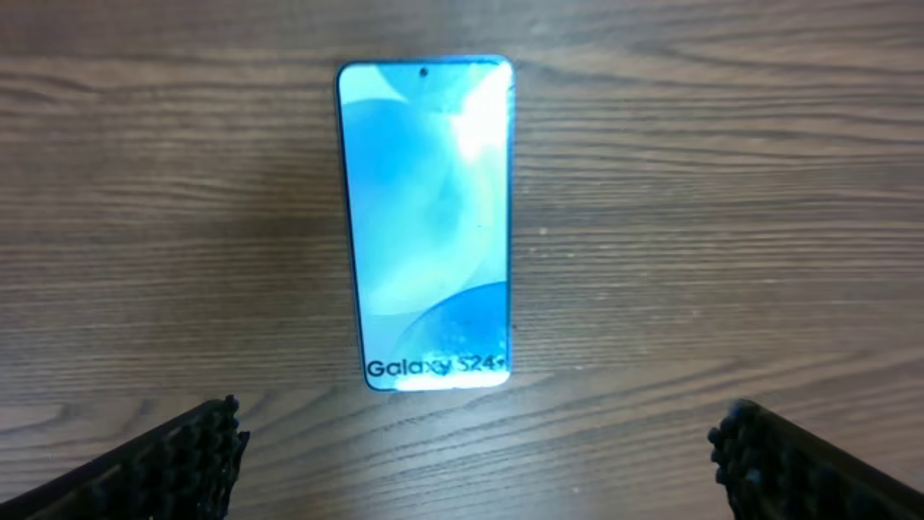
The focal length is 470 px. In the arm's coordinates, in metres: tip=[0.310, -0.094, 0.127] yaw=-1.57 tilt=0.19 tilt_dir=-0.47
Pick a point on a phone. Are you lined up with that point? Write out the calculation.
Phone: pixel (426, 223)
Going straight down, the gripper lands at: (437, 254)
Offset right in the image: about -0.005 m
Offset up in the image: about 0.015 m
Image right, in the arm's axes = (cos(yaw), sin(yaw)) = (cos(-1.57), sin(-1.57)) = (0.001, -1.000)
Image up, in the arm's axes = (-sin(yaw), cos(yaw)) = (1.000, 0.001)
Move = offset right * image right + offset up * image up = -0.005 * (0.001, -1.000) + 0.015 * (1.000, 0.001) = (0.015, 0.005) m
New position = tip + move = (0.310, -0.094) + (0.015, 0.005) = (0.325, -0.089) m
Length of the move = sqrt(0.015^2 + 0.005^2) = 0.016 m
Lined up (within 0.02 m)? 0.016 < 0.02, so yes
